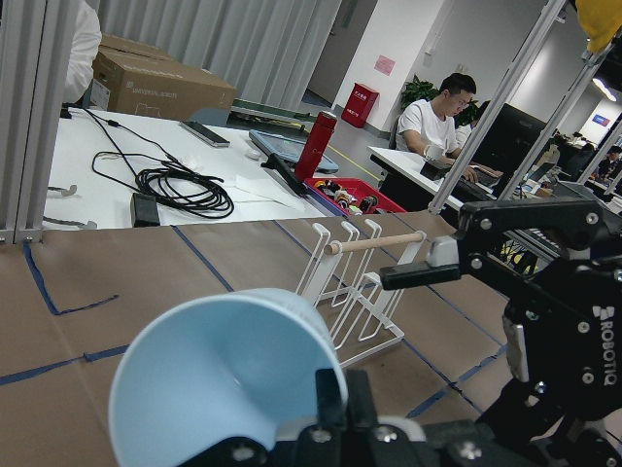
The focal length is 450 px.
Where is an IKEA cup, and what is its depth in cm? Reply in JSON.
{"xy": [224, 367], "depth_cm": 20.6}
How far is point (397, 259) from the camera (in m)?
1.030
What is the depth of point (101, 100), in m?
2.842
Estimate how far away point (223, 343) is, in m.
0.205
